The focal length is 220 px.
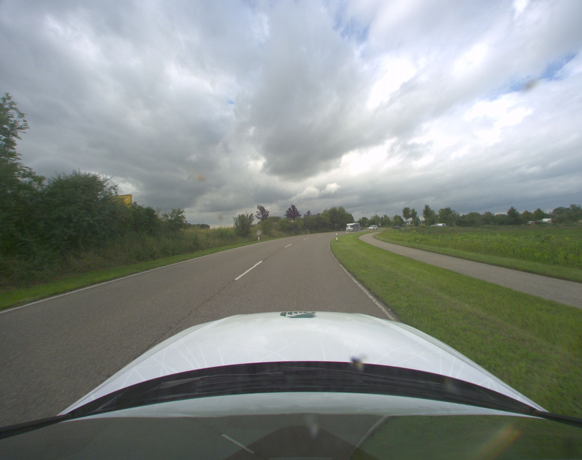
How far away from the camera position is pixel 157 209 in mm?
15112

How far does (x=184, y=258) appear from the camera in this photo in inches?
429

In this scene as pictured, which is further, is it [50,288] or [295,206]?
[295,206]

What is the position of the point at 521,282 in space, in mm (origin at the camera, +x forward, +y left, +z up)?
(6158, -6405, -1506)

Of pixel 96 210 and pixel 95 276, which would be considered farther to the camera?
pixel 96 210

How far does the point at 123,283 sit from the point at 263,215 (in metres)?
44.0

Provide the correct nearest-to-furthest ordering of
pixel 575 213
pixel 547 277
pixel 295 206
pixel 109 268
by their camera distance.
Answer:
pixel 547 277, pixel 109 268, pixel 295 206, pixel 575 213

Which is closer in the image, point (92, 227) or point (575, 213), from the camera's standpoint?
point (92, 227)

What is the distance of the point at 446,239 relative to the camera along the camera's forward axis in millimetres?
16476

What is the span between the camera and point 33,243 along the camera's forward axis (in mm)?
6784

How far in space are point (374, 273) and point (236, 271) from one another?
479cm

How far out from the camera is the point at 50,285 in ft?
20.0

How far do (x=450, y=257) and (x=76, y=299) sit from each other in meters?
14.6

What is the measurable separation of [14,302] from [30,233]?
11.9 feet

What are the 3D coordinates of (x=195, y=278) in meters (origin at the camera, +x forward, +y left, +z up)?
(6.78, 3.08, -1.53)

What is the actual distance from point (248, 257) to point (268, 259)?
1.42 metres

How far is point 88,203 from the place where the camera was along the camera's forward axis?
807 cm

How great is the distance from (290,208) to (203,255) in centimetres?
5787

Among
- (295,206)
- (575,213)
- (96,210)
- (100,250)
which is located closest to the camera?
(96,210)

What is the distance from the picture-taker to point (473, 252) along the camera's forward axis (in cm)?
1183

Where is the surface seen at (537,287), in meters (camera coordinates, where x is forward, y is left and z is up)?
(5.68, -6.33, -1.51)

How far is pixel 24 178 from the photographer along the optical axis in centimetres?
705

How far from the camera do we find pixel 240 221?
95.9ft
